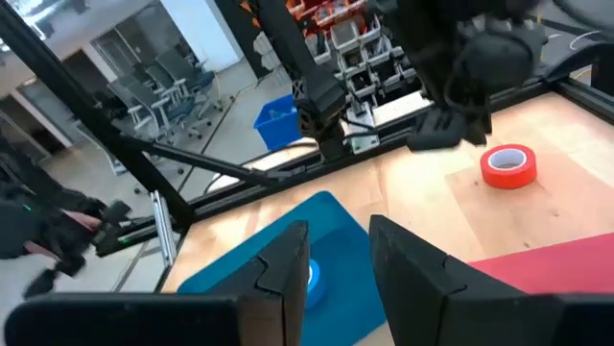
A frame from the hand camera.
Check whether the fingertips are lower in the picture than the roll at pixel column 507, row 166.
yes
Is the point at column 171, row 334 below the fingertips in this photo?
yes
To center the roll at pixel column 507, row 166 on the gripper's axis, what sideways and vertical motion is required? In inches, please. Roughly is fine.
right by 9 in, then down by 3 in
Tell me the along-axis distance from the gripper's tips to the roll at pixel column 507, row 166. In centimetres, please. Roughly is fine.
27 cm
